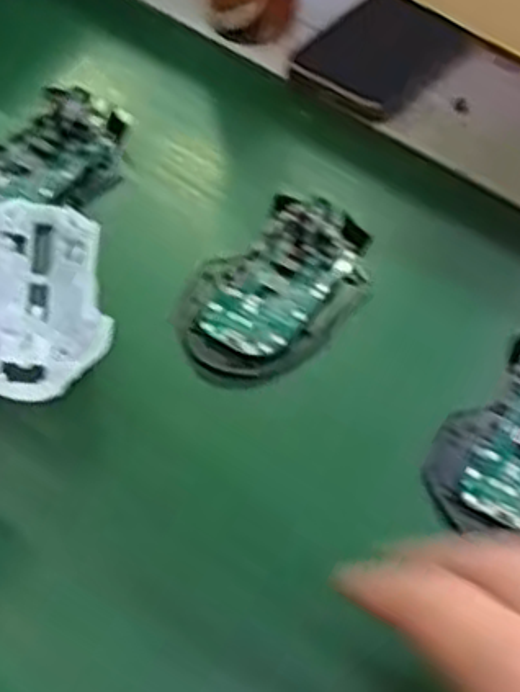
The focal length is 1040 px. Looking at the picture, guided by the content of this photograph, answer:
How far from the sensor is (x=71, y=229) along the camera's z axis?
1.710ft

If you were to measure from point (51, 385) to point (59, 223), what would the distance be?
0.095 meters

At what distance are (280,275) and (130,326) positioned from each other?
23.1cm

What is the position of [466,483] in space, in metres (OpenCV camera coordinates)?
(0.092, 0.061, 0.462)

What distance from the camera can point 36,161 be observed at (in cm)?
58.5

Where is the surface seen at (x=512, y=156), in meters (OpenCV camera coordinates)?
(0.146, -0.108, 0.620)

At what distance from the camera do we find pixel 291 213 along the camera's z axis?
1.794 ft

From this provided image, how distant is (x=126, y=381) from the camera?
736 millimetres

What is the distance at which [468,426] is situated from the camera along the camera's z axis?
1.597ft

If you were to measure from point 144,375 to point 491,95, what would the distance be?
296mm

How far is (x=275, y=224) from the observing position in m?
0.549

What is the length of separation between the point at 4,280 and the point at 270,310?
13.2 cm

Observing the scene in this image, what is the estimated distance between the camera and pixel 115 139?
602 mm

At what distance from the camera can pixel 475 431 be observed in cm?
48.0

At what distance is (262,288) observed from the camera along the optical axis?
20.78 inches

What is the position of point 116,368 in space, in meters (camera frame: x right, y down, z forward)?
(-0.101, 0.017, 0.738)
